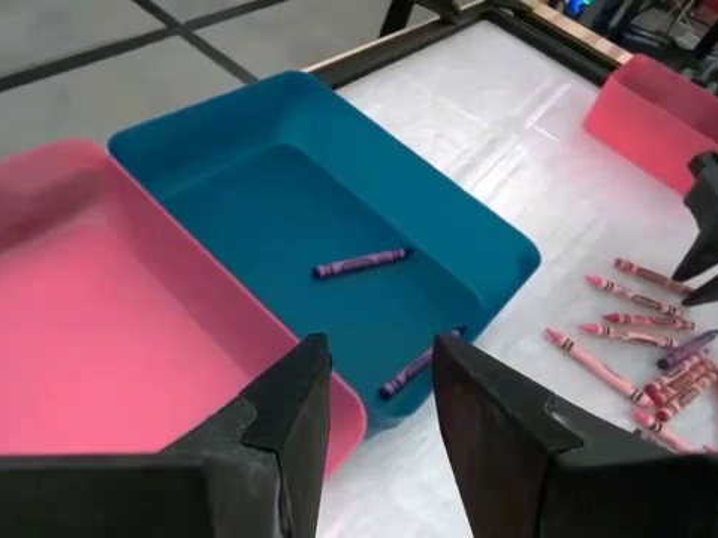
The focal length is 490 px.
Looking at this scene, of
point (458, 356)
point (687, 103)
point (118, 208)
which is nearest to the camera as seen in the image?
point (458, 356)

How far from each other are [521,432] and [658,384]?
40.8cm

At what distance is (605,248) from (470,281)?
19.2 centimetres

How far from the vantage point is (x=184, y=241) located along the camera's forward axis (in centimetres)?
27.7

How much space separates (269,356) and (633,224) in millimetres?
464

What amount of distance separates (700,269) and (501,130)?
258 millimetres

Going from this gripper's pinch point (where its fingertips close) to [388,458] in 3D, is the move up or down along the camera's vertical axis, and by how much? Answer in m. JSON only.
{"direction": "down", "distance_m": 0.095}

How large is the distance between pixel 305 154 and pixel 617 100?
1.380 ft

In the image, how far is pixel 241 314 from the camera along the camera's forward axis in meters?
0.277

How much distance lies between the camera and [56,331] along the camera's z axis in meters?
0.279

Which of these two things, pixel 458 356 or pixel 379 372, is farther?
pixel 379 372

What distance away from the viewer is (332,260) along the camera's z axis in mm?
382

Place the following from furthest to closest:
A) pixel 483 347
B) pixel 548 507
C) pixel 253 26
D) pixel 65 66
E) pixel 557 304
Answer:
pixel 253 26 > pixel 65 66 > pixel 557 304 > pixel 483 347 > pixel 548 507

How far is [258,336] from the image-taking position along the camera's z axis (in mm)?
278

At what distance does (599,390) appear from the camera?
385 millimetres

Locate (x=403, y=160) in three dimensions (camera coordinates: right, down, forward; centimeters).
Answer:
(3.5, -8.7, 39.5)

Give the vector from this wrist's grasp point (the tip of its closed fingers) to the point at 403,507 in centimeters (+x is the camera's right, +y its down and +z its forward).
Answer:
(2.1, 11.7, 16.9)

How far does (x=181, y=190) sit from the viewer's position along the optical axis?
1.231 ft

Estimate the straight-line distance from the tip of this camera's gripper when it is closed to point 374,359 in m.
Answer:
0.233

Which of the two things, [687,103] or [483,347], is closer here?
[483,347]

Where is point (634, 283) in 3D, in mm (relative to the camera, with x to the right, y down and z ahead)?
(272, 14, 488)

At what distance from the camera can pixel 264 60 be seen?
2.022 metres

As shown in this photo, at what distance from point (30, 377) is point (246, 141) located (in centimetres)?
24.5

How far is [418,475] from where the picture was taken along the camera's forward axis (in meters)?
0.293

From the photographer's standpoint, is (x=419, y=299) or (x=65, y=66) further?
(x=65, y=66)

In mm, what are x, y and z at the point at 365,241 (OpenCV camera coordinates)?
(5, -23, 406)

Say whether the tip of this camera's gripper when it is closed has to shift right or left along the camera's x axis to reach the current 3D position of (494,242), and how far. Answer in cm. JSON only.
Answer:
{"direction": "right", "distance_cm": 10.0}
